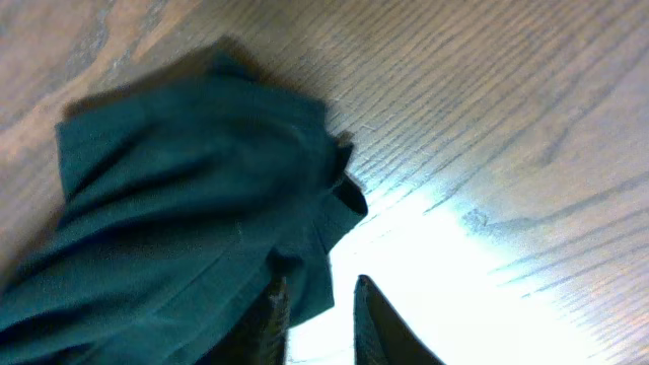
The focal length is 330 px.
Input: Who's closer to the camera, pixel (17, 303) or pixel (77, 77)?
[A] pixel (77, 77)
[B] pixel (17, 303)
Output: [A]
Input: Identify the one closer to the camera: pixel (467, 94) or pixel (349, 236).
[A] pixel (349, 236)
[B] pixel (467, 94)
Output: [B]
Input: what is distance of pixel (469, 88) to the camera
[A] 91 mm
[B] 174 mm
Output: [B]
Input: what depth is pixel (622, 218) at
[A] 36 mm
[B] 114 mm
[C] 64 mm
[D] 202 mm
Output: [D]
